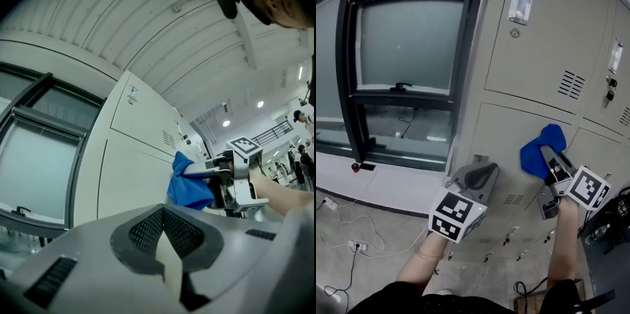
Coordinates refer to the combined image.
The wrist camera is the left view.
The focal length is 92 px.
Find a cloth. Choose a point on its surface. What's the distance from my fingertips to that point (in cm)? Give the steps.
Where the fingertips would meet: at (168, 200), depth ≈ 11.0 cm
Cloth: at (188, 182), depth ≈ 19.4 cm
Ahead = object depth - fingertip depth = 19.4 - 11.0 = 8.4 cm
Right of the fingertips ≈ 4.8 cm
Down from the fingertips ≈ 0.1 cm
Straight-line distance = sqrt(ahead^2 + right^2 + down^2) = sqrt(8.4^2 + 4.8^2 + 0.1^2) = 9.7 cm
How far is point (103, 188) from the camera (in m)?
0.12
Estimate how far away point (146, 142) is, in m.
0.24
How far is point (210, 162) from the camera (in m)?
0.18
